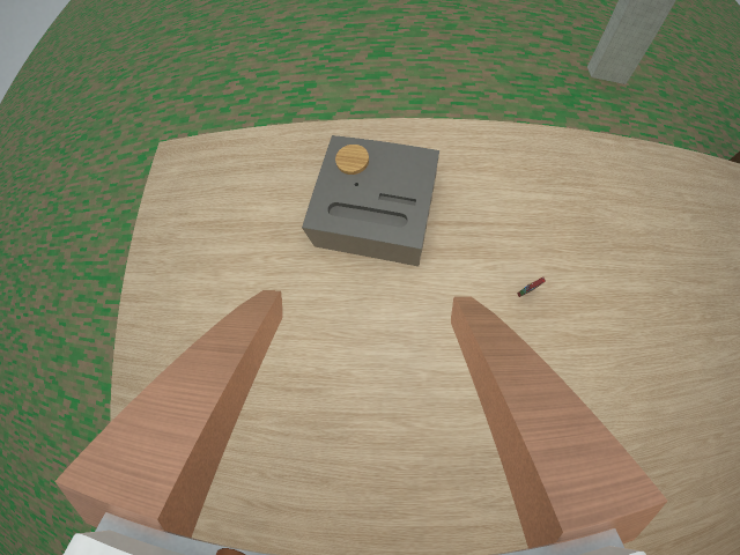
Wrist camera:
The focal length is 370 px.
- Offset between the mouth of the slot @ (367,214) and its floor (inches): 0.4
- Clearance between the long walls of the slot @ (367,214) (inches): 0.7
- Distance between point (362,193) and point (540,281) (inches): 9.2
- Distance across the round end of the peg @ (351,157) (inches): 1.6
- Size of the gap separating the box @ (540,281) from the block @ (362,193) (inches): 5.2
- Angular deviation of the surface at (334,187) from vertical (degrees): 90
